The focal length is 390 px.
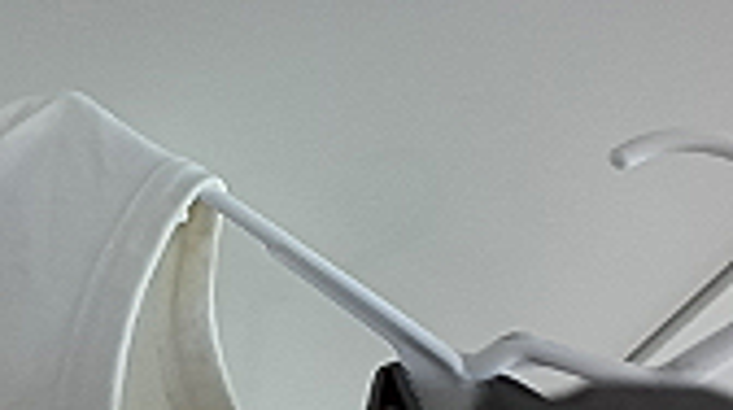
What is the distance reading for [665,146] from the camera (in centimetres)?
25.1
